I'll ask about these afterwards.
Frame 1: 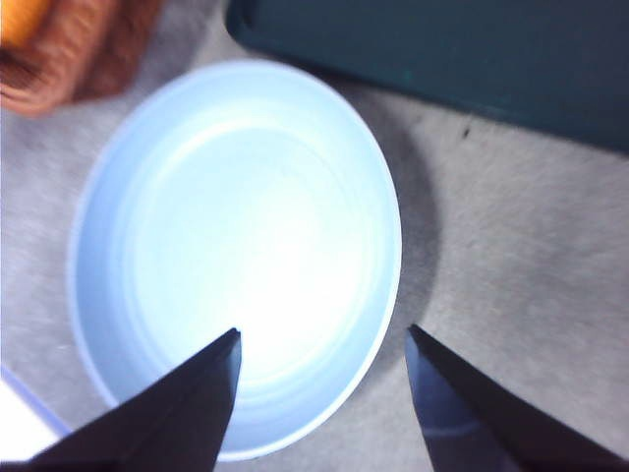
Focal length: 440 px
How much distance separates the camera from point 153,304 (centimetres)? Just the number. 27.0
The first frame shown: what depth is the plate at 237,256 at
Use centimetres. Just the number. 25.1
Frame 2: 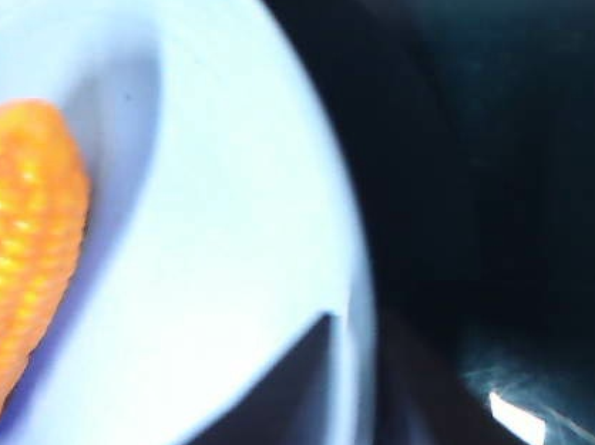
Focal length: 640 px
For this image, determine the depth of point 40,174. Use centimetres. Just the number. 15.8
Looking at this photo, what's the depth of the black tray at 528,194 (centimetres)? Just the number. 12.3
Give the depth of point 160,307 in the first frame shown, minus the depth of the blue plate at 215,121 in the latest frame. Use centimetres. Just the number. 10.5
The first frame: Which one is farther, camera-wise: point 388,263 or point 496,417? point 388,263
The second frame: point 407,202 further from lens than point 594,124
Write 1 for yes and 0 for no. 1
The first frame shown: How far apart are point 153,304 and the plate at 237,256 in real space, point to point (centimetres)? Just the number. 6.5
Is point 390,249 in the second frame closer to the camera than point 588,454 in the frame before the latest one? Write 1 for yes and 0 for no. 0
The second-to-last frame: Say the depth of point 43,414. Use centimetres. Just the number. 29.4
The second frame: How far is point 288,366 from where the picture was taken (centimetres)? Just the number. 9.9
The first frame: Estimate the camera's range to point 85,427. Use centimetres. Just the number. 7.5
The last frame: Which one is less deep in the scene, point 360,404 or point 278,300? point 360,404
